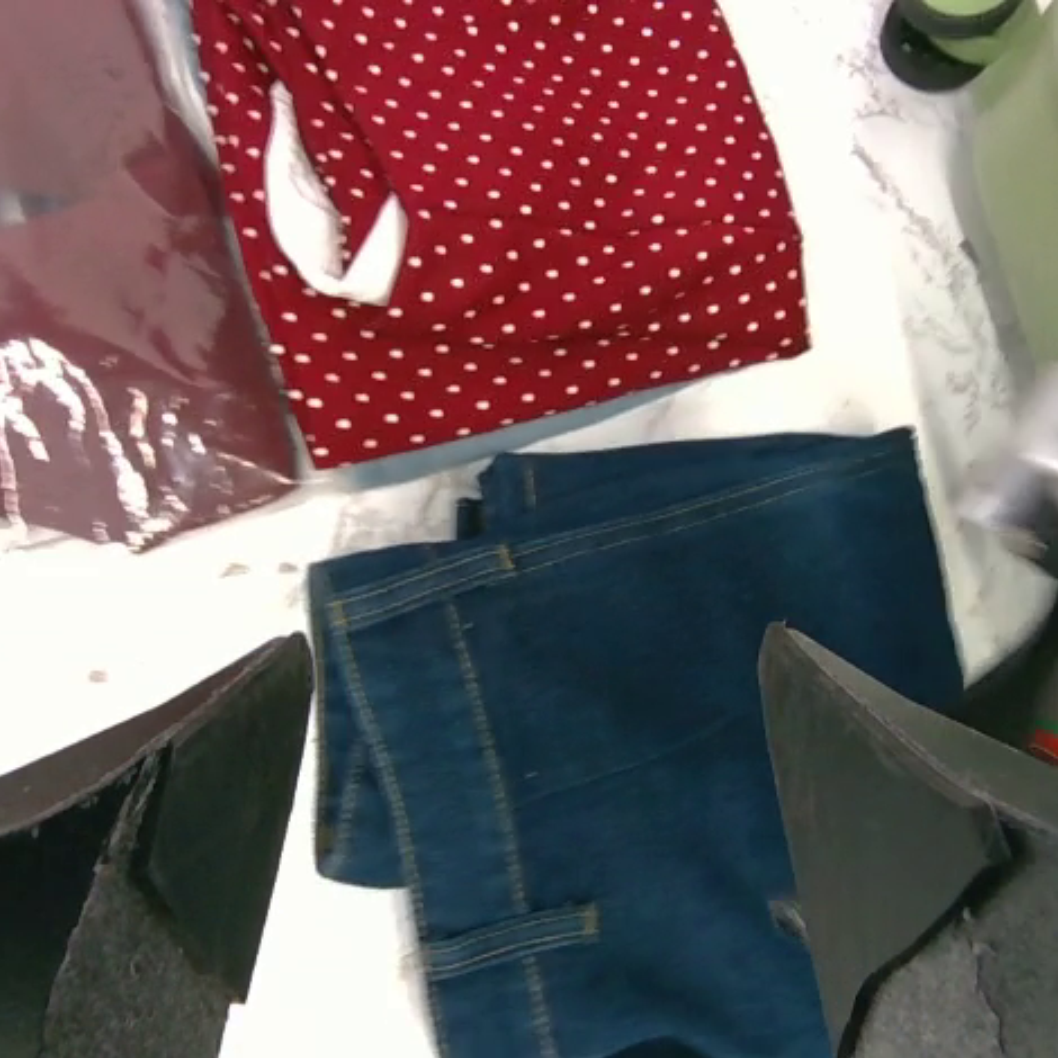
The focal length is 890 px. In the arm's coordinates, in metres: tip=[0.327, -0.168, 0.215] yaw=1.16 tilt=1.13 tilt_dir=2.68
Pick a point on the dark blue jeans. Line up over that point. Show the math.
Dark blue jeans: at (543, 741)
Spot straight below the gripper: (487, 713)
Gap right in the image ≈ 0.021 m
Gap up in the image ≈ -0.010 m
Image right, in the arm's axes = (cos(yaw), sin(yaw)) = (cos(1.16), sin(1.16)) = (0.399, 0.917)
Image up, in the arm's axes = (-sin(yaw), cos(yaw)) = (-0.917, 0.399)
Move = gap right × image right + gap up × image up = 0.021 × (0.399, 0.917) + (-0.010) × (-0.917, 0.399) = (0.018, 0.015) m
Goal = tip + move = (0.327, -0.168) + (0.018, 0.015) = (0.345, -0.153) m
Distance to move = √(0.018² + 0.015²) = 0.023 m
Lined up before moving (within 0.02 m)? 0.023 ≥ 0.02, so no
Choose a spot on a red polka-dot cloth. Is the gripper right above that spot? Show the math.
Red polka-dot cloth: at (572, 151)
Spot straight below the gripper: (487, 713)
Gap right in the image ≈ 0.028 m
Gap up in the image ≈ 0.207 m
Image right, in the arm's axes = (cos(yaw), sin(yaw)) = (cos(1.16), sin(1.16)) = (0.399, 0.917)
Image up, in the arm's axes = (-sin(yaw), cos(yaw)) = (-0.917, 0.399)
Move = gap right × image right + gap up × image up = 0.028 × (0.399, 0.917) + 0.207 × (-0.917, 0.399) = (-0.179, 0.108) m
Goal = tip + move = (0.327, -0.168) + (-0.179, 0.108) = (0.148, -0.060) m
Distance to move = √((-0.179)² + 0.108²) = 0.209 m
Lined up (within 0.02 m)? 0.209 ≥ 0.02, so no
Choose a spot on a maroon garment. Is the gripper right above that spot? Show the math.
Maroon garment: at (88, 388)
Spot straight below the gripper: (487, 713)
Gap right in the image ≈ -0.148 m
Gap up in the image ≈ 0.115 m
Image right, in the arm's axes = (cos(yaw), sin(yaw)) = (cos(1.16), sin(1.16)) = (0.399, 0.917)
Image up, in the arm's axes = (-sin(yaw), cos(yaw)) = (-0.917, 0.399)
Move = gap right × image right + gap up × image up = -0.148 × (0.399, 0.917) + 0.115 × (-0.917, 0.399) = (-0.165, -0.090) m
Goal = tip + move = (0.327, -0.168) + (-0.165, -0.090) = (0.162, -0.258) m
Distance to move = √((-0.165)² + (-0.090)²) = 0.188 m
Lined up (within 0.02 m)? 0.188 ≥ 0.02, so no
